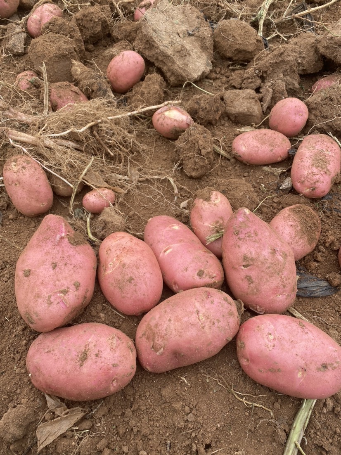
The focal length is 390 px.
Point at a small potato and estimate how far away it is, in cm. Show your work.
Position in the image: (81, 361)
Edges: (26, 365), (135, 358)
Size in the image = sqrt((135 - 26)**2 + (365 - 358)**2) = 109 px
Actual size ~ 10.2 cm
Depth = focal length * actual size / size in the image = 390 * 10.2 / 109 = 36.5 cm
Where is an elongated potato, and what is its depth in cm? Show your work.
Position in the image: (185, 329)
Edges: (138, 355), (235, 304)
Size in the image = sqrt((235 - 138)**2 + (355 - 304)**2) = 110 px
Actual size ~ 10.6 cm
Depth = focal length * actual size / size in the image = 390 * 10.6 / 110 = 37.6 cm
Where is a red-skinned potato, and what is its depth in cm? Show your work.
Position in the image: (54, 276)
Edges: (43, 331), (64, 219)
Size in the image = sqrt((64 - 43)**2 + (331 - 219)**2) = 114 px
Actual size ~ 11.6 cm
Depth = focal length * actual size / size in the image = 390 * 11.6 / 114 = 39.7 cm
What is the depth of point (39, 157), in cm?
51.5
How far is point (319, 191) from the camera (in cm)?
49.5
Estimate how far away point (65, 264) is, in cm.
40.1
